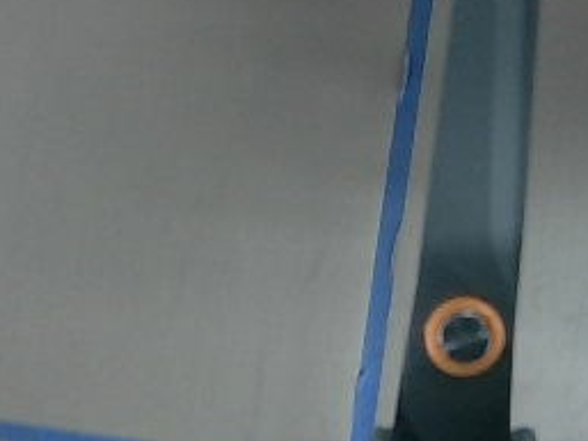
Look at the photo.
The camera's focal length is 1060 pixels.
**Question:** camera to pixel (140, 167) distance pls
(A) 206 mm
(B) 135 mm
(C) 485 mm
(D) 316 mm
**Answer:** (C) 485 mm

**Question:** camera to the closed blades located at (486, 156) distance pls
(A) 67 mm
(B) 32 mm
(C) 141 mm
(D) 298 mm
**Answer:** (C) 141 mm

**Question:** camera to pixel (495, 49) distance pls
(A) 140 mm
(B) 78 mm
**Answer:** (A) 140 mm

**Question:** camera to pixel (449, 298) distance pls
(A) 15 mm
(B) 31 mm
(C) 67 mm
(D) 144 mm
**Answer:** (D) 144 mm

